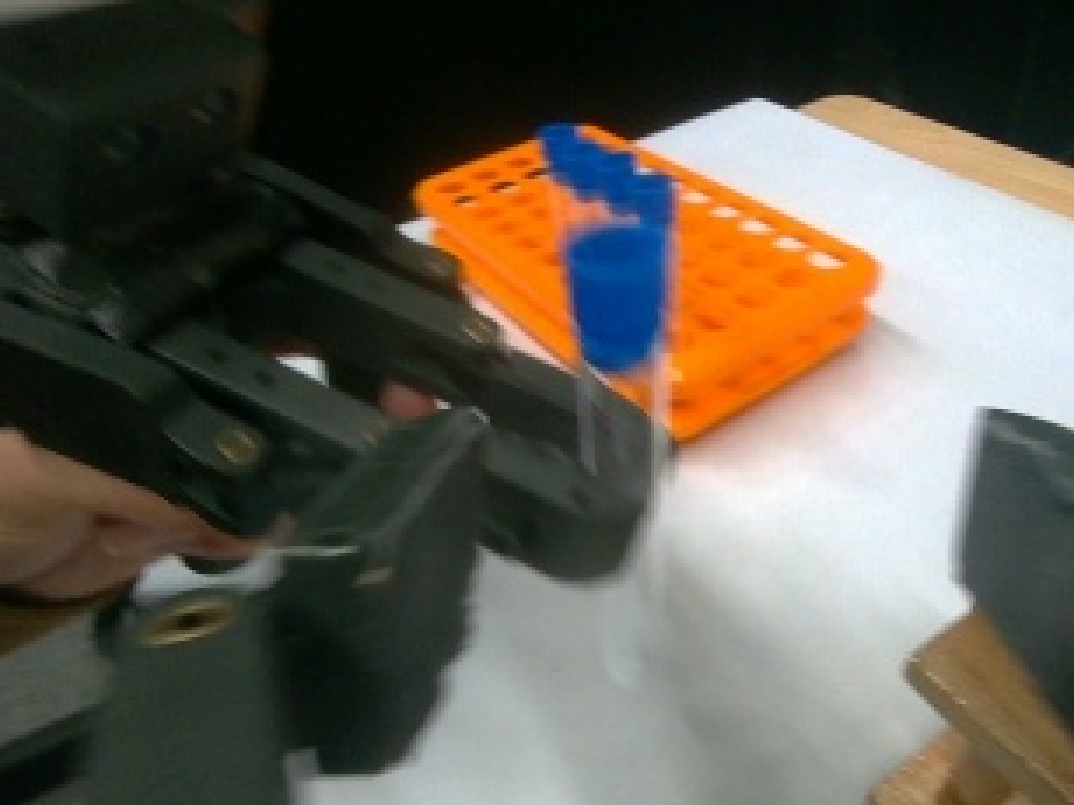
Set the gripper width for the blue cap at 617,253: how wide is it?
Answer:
Around 13 millimeters across.
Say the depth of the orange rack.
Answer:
It's about 324 millimeters away.
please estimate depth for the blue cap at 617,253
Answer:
Somewhere near 109 millimeters.
